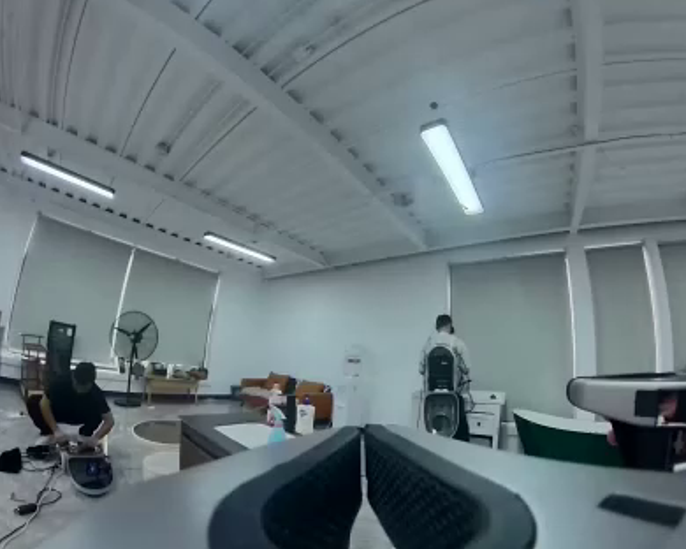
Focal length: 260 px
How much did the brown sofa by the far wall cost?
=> Can't tell from the photo
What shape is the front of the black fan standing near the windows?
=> Round
Tell me if pixel <222, 243> is nearer to the camera than 7.3 meters.
=> yes
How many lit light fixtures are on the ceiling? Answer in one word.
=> Three
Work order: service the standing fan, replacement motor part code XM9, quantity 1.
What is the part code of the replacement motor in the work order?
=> The replacement motor's part code is XM9.
I'm trying to tell which is farther from the camera, pixel <572, 292> or pixel <561, 106>. Answer in a sentence.
=> Depth comparison of pixel <572, 292> and pixel <561, 106>: the farther is pixel <572, 292>.
Which one is closer to the lens, pixel <180, 393> or the bottle @ <277, 430>, in this image? Answer in a sentence.
=> In the depth comparison of pixel <180, 393> and the bottle @ <277, 430>, the closer one is the bottle @ <277, 430>.
